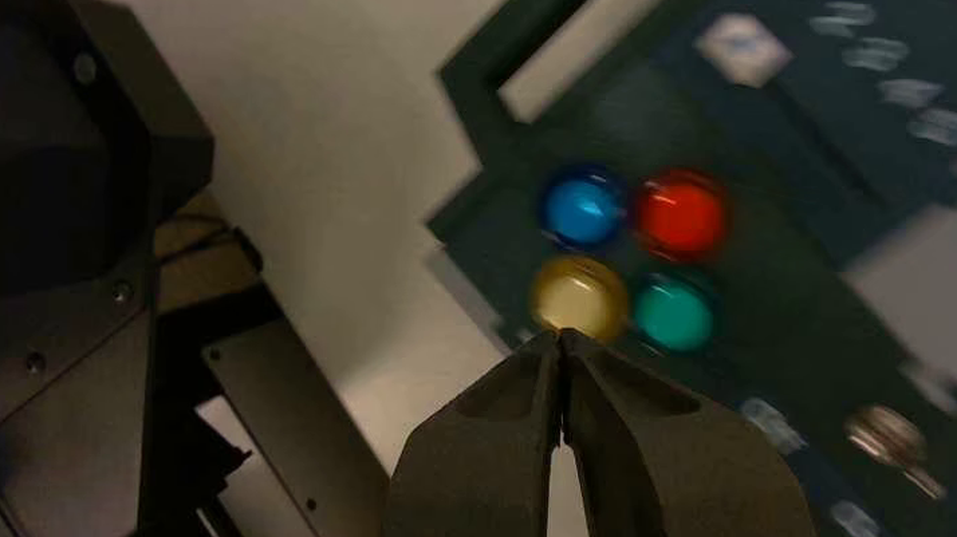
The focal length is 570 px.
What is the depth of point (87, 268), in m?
0.21
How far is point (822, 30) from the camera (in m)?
0.18
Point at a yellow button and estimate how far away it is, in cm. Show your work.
Location: (579, 296)
Endpoints: (533, 285), (627, 308)
Size in the image = sqrt((627 - 533)**2 + (308 - 285)**2) = 97 px
Actual size ~ 3.4 cm
Depth = focal length * actual size / size in the image = 570 * 3.4 / 97 = 20.0 cm
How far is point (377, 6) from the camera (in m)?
0.30
